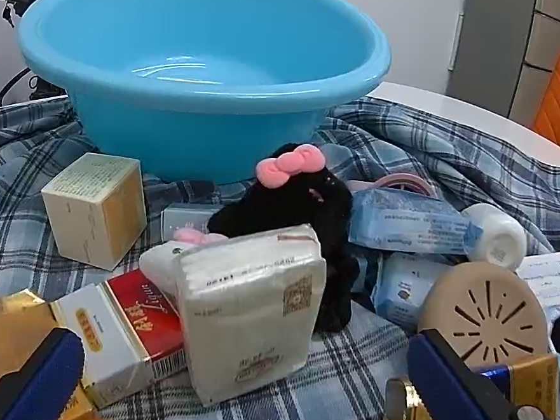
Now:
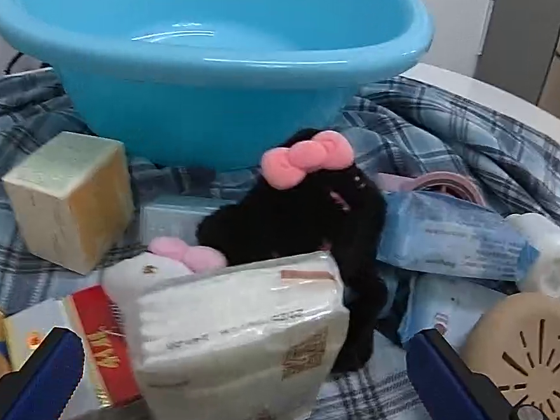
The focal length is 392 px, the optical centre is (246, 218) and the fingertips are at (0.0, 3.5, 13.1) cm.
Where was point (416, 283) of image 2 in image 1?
[383, 263]
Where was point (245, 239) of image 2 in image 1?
[246, 227]
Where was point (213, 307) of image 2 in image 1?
[234, 258]
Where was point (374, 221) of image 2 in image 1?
[343, 209]
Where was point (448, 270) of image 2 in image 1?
[406, 247]
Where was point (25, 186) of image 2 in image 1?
[61, 195]
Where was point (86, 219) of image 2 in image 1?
[114, 222]
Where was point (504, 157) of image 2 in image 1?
[460, 161]
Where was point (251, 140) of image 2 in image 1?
[241, 157]
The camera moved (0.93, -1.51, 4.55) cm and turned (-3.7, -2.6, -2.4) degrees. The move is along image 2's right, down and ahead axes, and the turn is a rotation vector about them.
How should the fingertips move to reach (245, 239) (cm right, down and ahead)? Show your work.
In image 1: (246, 227)
Lens distortion: small
Corrected for the turn = (246, 227) rotated by (3.7, 2.6, 2.4) degrees = (264, 202)
Shift in y = 202 - 239 = -37 px
Pixels from centre = 202 - 218 = -16 px
Depth = (focal length * move down - pixels from centre * move ahead) / shift = (392 * (-1.51) - (-16) * 4.55) / (-37) = (-591.92 - (-72.8)) / (-37) = -519.12 / (-37) = 14.0 cm
Right of the camera = (x - centre x) * depth / focal length = (245 - 246) * 14.0 / 392 = 0.0 cm
Down from the camera = (y - centre y) * depth / focal length = (239 - 218) * 14.0 / 392 = 0.8 cm
From the fingertips = (right, down, depth) - fingertips = (0.0, 0.8, 14.0) - (0.0, 3.5, 13.1) = (0.0, -2.7, 0.9) cm
Would the fingertips close on that exact spot? no
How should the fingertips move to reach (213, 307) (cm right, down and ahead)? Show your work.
In image 1: (234, 258)
Lens distortion: small
Corrected for the turn = (234, 258) rotated by (3.7, 2.6, 2.4) degrees = (251, 232)
Shift in y = 232 - 307 = -75 px
Pixels from centre = 232 - 218 = 14 px
Depth = (focal length * move down - pixels from centre * move ahead) / shift = (392 * (-1.51) - 14 * 4.55) / (-75) = (-591.92 - 63.7) / (-75) = -655.62 / (-75) = 8.7 cm
Right of the camera = (x - centre x) * depth / focal length = (213 - 246) * 8.7 / 392 = -0.7 cm
Down from the camera = (y - centre y) * depth / focal length = (307 - 218) * 8.7 / 392 = 2.0 cm
From the fingertips = (right, down, depth) - fingertips = (-0.7, 2.0, 8.7) - (0.0, 3.5, 13.1) = (-0.7, -1.5, -4.4) cm
Would the fingertips close on that exact spot? no
